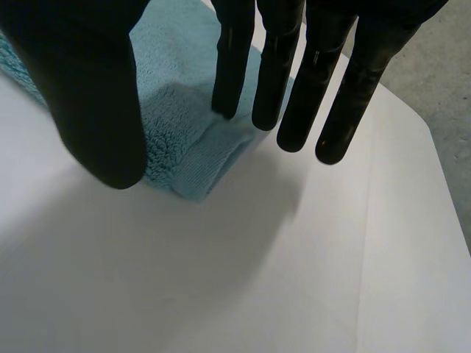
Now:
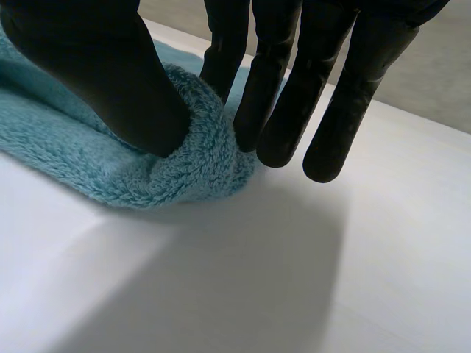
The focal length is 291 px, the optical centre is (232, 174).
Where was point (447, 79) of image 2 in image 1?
out of view
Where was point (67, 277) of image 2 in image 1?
out of view
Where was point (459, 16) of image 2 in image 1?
out of view
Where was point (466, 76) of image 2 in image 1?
out of view
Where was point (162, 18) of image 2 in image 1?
out of view
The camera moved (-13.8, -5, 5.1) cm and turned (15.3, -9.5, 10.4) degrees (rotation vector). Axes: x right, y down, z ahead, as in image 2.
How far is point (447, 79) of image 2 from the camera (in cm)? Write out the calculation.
Match in image 1: out of view, so can't triangulate
Depth ≈ 50.1 cm
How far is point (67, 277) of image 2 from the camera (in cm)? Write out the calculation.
Match in image 1: out of view, so can't triangulate
Depth ≈ 21.2 cm
